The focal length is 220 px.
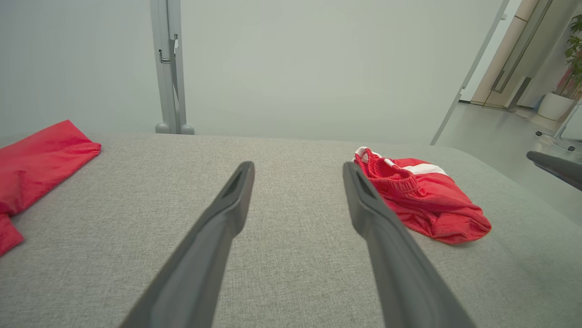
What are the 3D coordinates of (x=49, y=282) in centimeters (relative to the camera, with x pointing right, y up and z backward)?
(-18.7, -9.7, -16.0)

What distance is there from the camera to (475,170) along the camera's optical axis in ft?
1.57

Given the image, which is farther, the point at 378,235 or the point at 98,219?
the point at 98,219

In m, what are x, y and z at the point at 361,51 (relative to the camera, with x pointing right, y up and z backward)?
(0.208, 0.313, -0.651)

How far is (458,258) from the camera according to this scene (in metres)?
0.25

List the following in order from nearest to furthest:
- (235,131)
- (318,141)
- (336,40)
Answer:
(318,141)
(336,40)
(235,131)

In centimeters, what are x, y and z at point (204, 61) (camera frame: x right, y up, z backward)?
(-23.2, 25.9, -59.4)

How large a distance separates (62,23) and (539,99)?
17.029ft

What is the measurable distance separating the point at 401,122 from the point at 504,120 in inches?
126.94

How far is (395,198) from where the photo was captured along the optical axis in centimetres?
27.3

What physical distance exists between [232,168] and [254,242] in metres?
0.13

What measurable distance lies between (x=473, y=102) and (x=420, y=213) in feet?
12.98

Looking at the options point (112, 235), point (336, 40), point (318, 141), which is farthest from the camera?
point (336, 40)

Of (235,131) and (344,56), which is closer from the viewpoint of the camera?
(344,56)

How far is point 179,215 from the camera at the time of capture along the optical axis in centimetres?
23.1

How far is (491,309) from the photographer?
0.690ft

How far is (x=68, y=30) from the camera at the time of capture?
1.606ft

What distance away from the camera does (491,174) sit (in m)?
0.48

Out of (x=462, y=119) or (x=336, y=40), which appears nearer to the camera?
(x=336, y=40)

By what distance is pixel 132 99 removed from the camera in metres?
0.60

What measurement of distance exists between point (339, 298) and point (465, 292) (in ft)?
0.46

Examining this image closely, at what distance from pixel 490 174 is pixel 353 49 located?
0.47 meters

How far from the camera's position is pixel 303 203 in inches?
10.85
